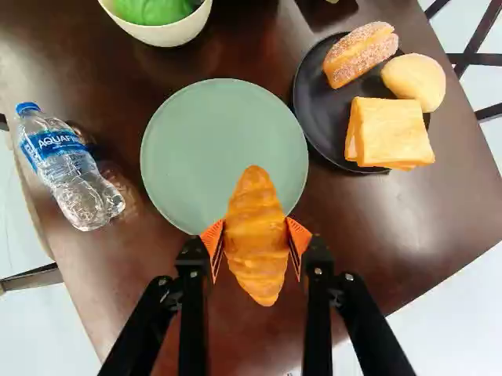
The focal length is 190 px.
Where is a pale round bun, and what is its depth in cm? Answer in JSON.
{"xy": [413, 76], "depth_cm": 29.1}
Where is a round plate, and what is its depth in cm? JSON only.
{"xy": [222, 125], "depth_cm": 30.3}
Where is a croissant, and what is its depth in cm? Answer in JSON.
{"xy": [255, 240], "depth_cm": 16.7}
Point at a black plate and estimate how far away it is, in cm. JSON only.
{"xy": [321, 107], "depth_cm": 32.6}
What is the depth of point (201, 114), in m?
0.298
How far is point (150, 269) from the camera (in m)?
0.285
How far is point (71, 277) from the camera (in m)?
0.273
